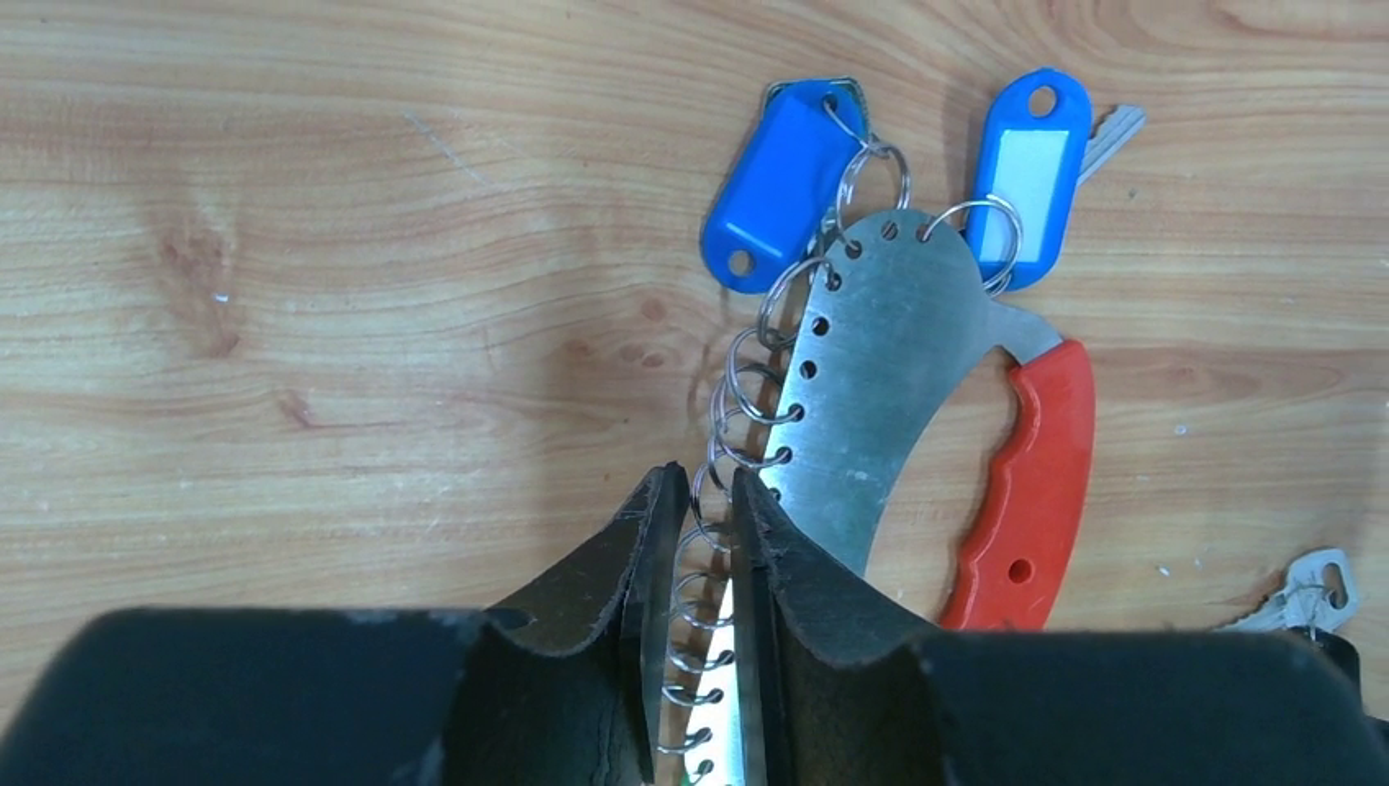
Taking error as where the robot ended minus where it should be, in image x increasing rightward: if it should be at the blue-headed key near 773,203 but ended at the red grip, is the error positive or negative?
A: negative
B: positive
B
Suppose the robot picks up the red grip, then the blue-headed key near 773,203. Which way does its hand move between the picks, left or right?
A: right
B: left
B
